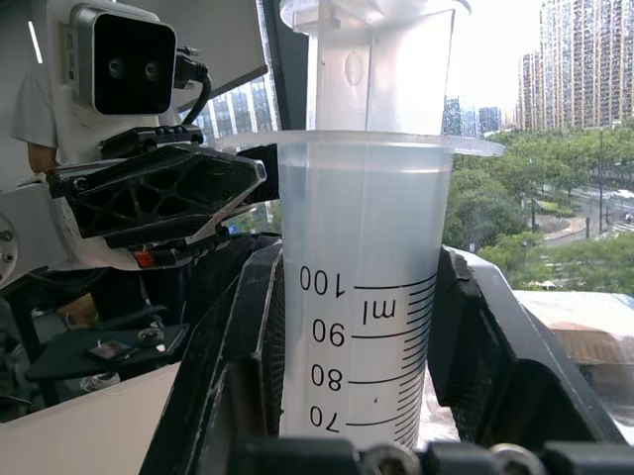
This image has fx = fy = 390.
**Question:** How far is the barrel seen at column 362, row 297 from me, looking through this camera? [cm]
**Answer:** 7 cm from the camera.

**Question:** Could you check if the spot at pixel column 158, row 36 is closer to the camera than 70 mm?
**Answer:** Nope.

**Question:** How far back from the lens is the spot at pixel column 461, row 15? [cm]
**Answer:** That's 7 cm.

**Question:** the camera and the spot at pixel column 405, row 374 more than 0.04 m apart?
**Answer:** Yep.

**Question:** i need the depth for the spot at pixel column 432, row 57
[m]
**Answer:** Roughly 0.07 m.

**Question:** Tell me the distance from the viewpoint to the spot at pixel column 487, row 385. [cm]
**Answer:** It's about 6 cm away.

